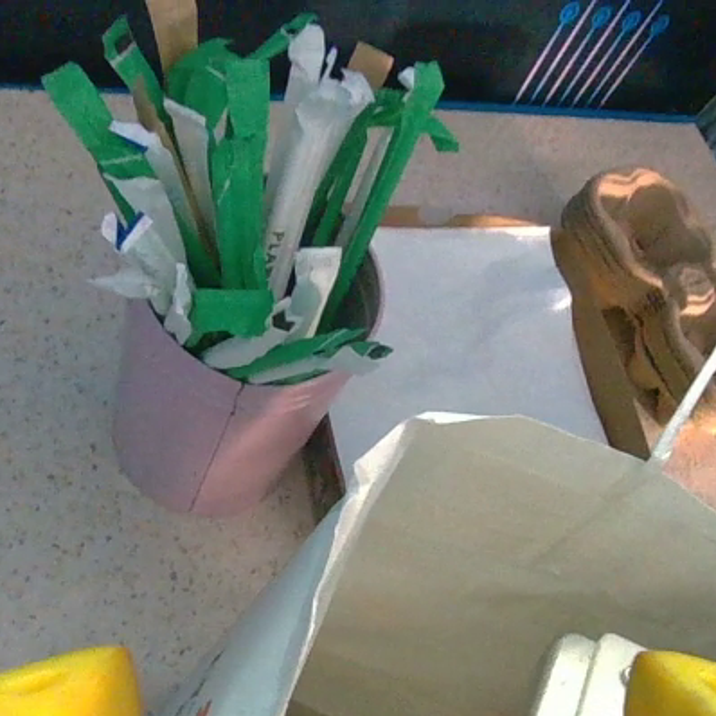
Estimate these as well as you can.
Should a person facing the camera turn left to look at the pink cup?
No

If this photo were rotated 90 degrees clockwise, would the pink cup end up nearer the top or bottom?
Top

